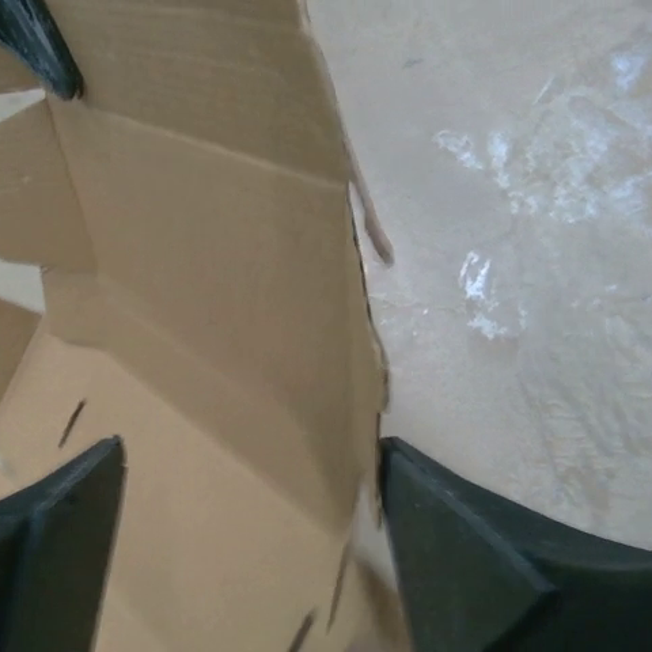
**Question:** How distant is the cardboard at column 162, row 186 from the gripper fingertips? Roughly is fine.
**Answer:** Around 5 in, I'd say.

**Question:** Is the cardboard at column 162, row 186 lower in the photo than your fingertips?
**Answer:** No.

